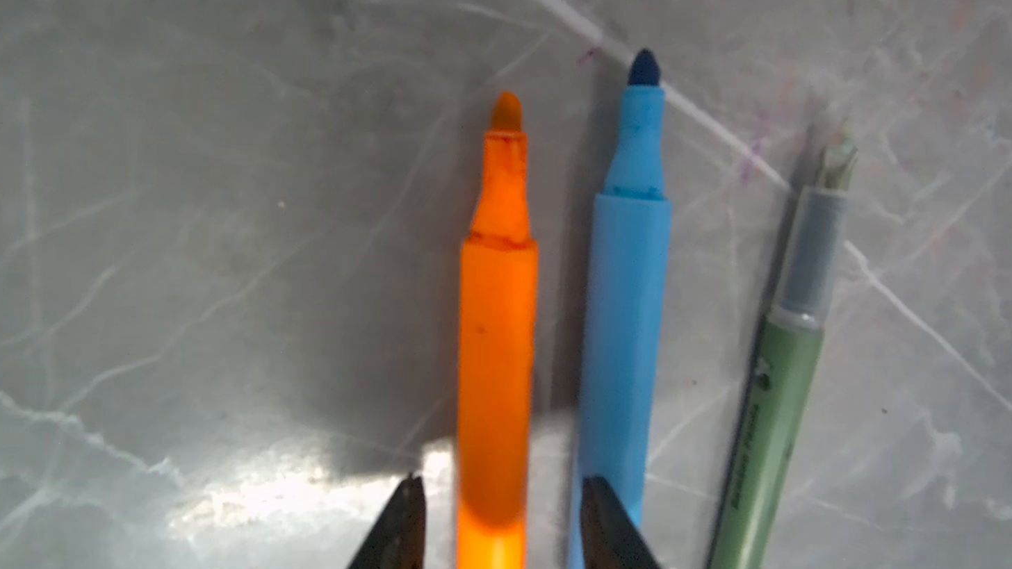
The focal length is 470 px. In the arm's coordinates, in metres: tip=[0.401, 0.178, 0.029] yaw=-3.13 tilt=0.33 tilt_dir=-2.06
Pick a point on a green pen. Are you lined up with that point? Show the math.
Green pen: pixel (792, 334)
Going straight down, the gripper lands at: (495, 501)
Gap right in the picture ~ 0.075 m
Gap up in the picture ~ 0.023 m
Picture right, in the arm's axes = (cos(yaw), sin(yaw)) = (cos(-3.13), sin(-3.13)) = (-1.000, -0.012)
Picture up, in the arm's axes = (-sin(yaw), cos(yaw)) = (0.012, -1.000)
Move = gap right * picture right + gap up * picture up = 0.075 * (-1.000, -0.012) + 0.023 * (0.012, -1.000) = (-0.075, -0.024) m
Goal = tip + move = (0.401, 0.178) + (-0.075, -0.024) = (0.326, 0.154) m
Length of the move = sqrt((-0.075)**2 + (-0.024)**2) = 0.079 m
Lined up (within 0.02 m)? 0.079 >= 0.02, so no
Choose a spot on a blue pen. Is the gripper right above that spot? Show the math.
Blue pen: pixel (634, 212)
Going straight down, the gripper lands at: (495, 501)
Gap right in the picture ~ 0.027 m
Gap up in the picture ~ 0.055 m
Picture right, in the arm's axes = (cos(yaw), sin(yaw)) = (cos(-3.13), sin(-3.13)) = (-1.000, -0.012)
Picture up, in the arm's axes = (-sin(yaw), cos(yaw)) = (0.012, -1.000)
Move = gap right * picture right + gap up * picture up = 0.027 * (-1.000, -0.012) + 0.055 * (0.012, -1.000) = (-0.026, -0.055) m
Goal = tip + move = (0.401, 0.178) + (-0.026, -0.055) = (0.375, 0.123) m
Length of the move = sqrt((-0.026)**2 + (-0.055)**2) = 0.061 m
Lined up (within 0.02 m)? 0.061 >= 0.02, so no
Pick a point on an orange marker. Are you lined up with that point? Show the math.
Orange marker: pixel (500, 253)
Going straight down, the gripper lands at: (495, 501)
Gap right in the picture ~ 0.002 m
Gap up in the picture ~ 0.048 m
Picture right, in the arm's axes = (cos(yaw), sin(yaw)) = (cos(-3.13), sin(-3.13)) = (-1.000, -0.012)
Picture up, in the arm's axes = (-sin(yaw), cos(yaw)) = (0.012, -1.000)
Move = gap right * picture right + gap up * picture up = 0.002 * (-1.000, -0.012) + 0.048 * (0.012, -1.000) = (-0.001, -0.048) m
Goal = tip + move = (0.401, 0.178) + (-0.001, -0.048) = (0.400, 0.130) m
Length of the move = sqrt((-0.001)**2 + (-0.048)**2) = 0.048 m
Lined up (within 0.02 m)? 0.048 >= 0.02, so no
